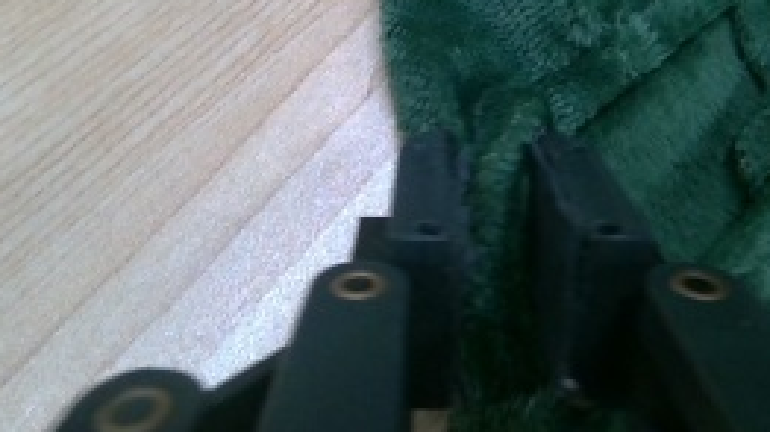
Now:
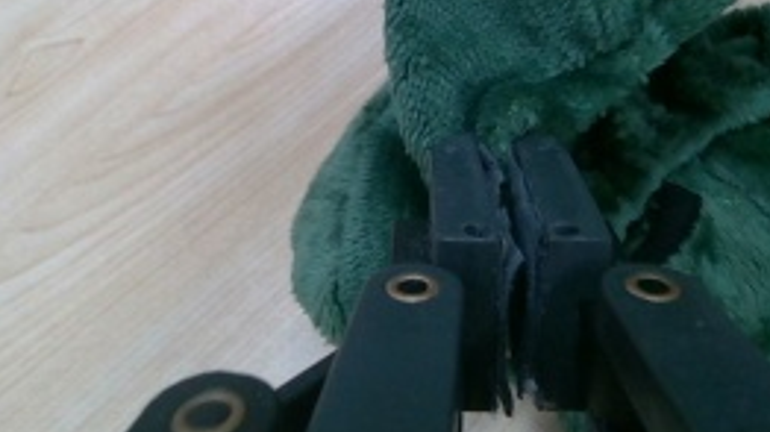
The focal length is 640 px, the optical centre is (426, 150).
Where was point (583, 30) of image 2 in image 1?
moved
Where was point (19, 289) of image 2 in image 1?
out of view
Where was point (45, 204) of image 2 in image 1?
out of view
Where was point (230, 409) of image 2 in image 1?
on the gripper
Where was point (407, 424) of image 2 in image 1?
on the gripper
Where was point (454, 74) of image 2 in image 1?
moved
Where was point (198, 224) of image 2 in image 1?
out of view
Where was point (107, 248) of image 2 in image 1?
out of view
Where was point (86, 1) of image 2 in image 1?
out of view
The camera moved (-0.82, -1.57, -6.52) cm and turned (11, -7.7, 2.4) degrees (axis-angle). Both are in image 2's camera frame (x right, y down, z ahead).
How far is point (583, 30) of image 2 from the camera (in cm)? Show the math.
In image 1: it moved, so can't triangulate
Estimated depth ≈ 9.6 cm
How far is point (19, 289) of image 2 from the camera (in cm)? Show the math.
In image 1: out of view, so can't triangulate
Estimated depth ≈ 18.9 cm
